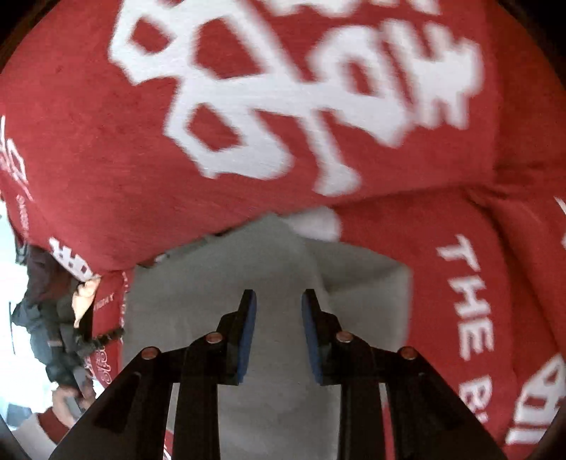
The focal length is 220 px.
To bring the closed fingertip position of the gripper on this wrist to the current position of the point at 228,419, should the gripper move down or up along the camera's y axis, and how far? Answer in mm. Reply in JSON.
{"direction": "down", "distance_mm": 137}

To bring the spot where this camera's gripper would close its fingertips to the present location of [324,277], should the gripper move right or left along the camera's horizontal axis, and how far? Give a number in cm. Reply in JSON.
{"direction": "right", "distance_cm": 3.4}

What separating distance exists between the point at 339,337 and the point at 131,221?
23.0 cm

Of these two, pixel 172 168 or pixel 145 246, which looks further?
pixel 145 246

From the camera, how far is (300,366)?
0.146 meters

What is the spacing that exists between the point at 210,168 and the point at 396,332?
0.167m

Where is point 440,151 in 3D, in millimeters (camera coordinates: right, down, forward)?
(98, -55, 98)

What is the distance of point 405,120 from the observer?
0.286 feet

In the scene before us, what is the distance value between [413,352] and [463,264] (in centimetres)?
10.7

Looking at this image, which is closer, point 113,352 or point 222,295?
point 222,295

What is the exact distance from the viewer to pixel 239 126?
10.5 centimetres

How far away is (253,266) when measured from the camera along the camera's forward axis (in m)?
0.201

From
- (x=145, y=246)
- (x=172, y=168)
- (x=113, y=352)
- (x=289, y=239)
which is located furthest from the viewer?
(x=113, y=352)

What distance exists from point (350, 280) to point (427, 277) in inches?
2.35

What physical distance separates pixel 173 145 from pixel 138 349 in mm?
339

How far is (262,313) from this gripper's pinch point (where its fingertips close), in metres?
0.058

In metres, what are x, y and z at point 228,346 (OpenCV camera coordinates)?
(-0.019, 0.039, 0.073)

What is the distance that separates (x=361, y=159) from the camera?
0.391 ft

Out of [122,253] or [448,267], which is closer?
[448,267]

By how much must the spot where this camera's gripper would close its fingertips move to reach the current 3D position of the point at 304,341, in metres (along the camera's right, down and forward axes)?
(0.017, 0.039, 0.022)

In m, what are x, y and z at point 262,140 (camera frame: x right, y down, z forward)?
(-0.010, -0.056, 0.113)

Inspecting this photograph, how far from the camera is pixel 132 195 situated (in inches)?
6.21

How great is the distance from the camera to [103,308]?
1.759 feet

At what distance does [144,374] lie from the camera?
54mm

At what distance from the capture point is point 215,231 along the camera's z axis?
0.225 m

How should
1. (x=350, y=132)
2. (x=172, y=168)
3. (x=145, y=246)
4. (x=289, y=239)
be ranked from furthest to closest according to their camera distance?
(x=145, y=246) > (x=289, y=239) > (x=172, y=168) > (x=350, y=132)

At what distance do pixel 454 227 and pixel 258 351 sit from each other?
0.629 feet
